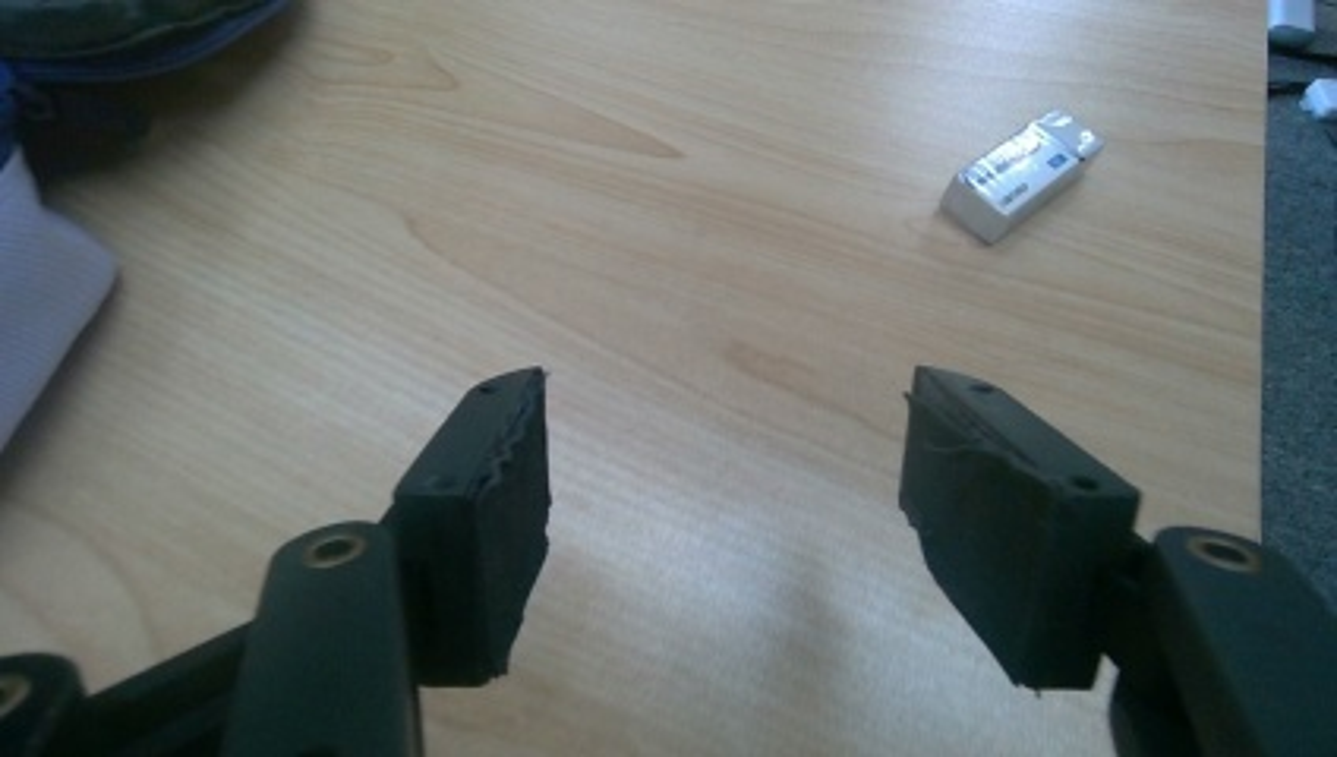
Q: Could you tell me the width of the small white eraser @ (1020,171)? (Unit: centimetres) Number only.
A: 1.9
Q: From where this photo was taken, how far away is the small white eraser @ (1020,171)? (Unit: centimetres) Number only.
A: 17.3
